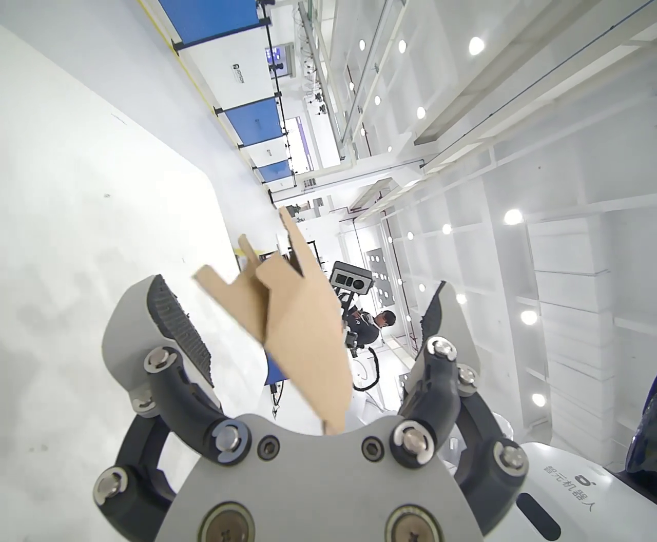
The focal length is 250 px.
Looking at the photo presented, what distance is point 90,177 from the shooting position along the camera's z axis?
0.26 meters

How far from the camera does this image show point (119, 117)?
335mm

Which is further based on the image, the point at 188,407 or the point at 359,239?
the point at 359,239

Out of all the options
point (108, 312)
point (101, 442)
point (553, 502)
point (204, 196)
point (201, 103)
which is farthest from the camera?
point (201, 103)

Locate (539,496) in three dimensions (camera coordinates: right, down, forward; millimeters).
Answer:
(295, 294, 290)

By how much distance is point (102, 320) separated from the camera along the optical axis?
232mm

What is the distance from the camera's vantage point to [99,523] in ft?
0.54

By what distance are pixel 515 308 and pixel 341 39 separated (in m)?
6.57

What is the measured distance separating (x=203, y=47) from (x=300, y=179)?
322.3cm

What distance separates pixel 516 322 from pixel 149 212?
15.575ft

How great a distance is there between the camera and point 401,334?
6.83 metres

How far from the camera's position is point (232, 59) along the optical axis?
3.06 meters

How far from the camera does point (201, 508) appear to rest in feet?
0.16

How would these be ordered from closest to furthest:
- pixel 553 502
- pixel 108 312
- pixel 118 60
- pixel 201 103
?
pixel 108 312 < pixel 553 502 < pixel 118 60 < pixel 201 103

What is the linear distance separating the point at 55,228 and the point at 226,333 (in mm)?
355

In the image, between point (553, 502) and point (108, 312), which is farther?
point (553, 502)

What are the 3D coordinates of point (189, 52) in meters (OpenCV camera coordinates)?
(-1.600, -2.749, 2.801)

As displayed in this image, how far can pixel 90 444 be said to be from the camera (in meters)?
0.18

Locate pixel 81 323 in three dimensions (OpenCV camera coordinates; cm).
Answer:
(-21.4, 4.1, 20.9)

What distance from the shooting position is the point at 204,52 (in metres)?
2.86

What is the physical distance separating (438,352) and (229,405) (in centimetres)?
46.7

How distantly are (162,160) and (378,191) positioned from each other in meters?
6.87

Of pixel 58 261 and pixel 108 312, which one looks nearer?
pixel 58 261
